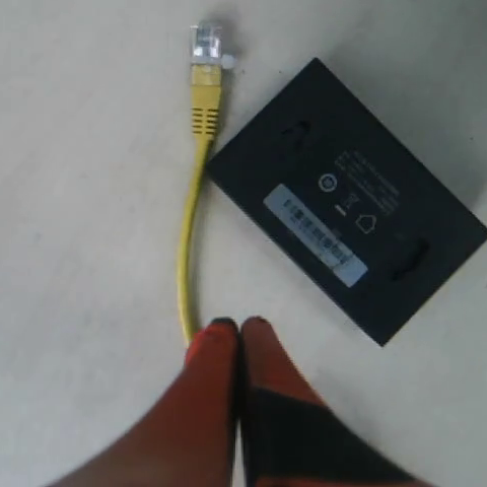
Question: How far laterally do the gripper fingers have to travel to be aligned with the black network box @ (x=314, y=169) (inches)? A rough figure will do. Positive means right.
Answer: 1

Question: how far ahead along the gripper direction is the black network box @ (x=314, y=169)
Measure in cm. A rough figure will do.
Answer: 6

